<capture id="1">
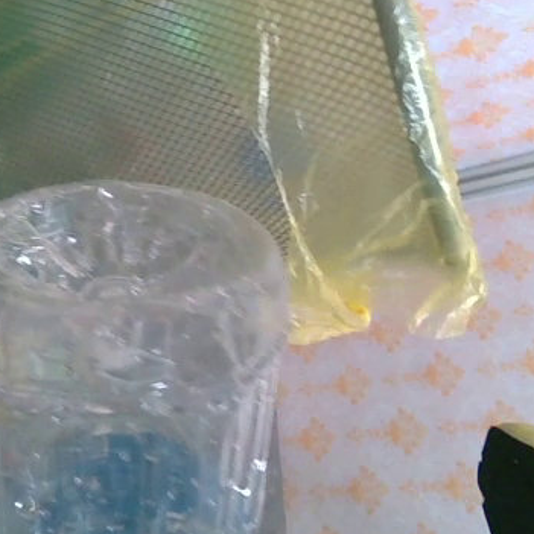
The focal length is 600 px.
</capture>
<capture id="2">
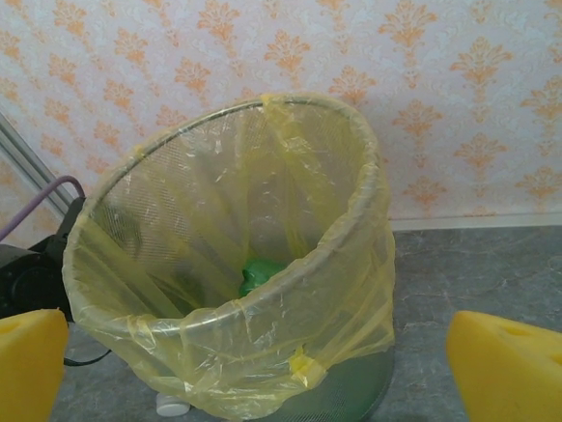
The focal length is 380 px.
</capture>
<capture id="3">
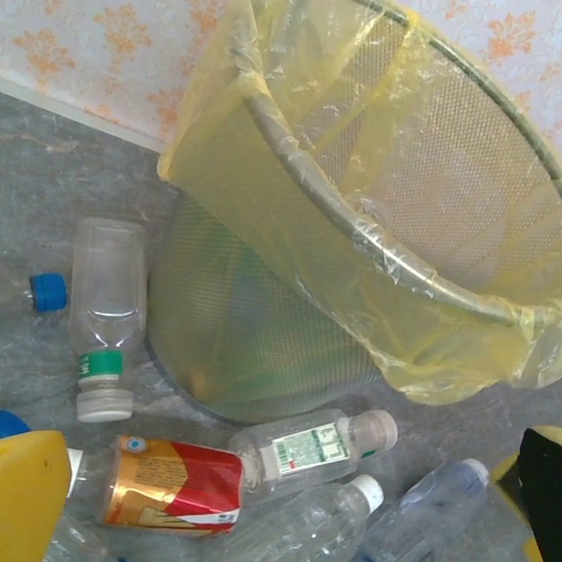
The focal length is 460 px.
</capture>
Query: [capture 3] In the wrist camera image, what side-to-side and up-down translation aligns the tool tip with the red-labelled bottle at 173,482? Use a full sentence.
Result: The in-plane displacement between the gripper axis and the red-labelled bottle at 173,482 amounts to 80 mm left and 189 mm down.
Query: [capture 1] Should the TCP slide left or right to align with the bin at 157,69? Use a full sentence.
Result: To line up with the bin at 157,69, the gripper must shift left.
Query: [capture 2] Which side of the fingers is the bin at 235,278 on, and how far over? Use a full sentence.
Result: The arm's lateral step to align the jaws with the bin at 235,278 is 30 mm left.
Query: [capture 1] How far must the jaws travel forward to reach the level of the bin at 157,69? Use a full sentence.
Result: Counting only the direction the gripper points, the bin at 157,69 is ahead of the jaw tips by 148 mm.
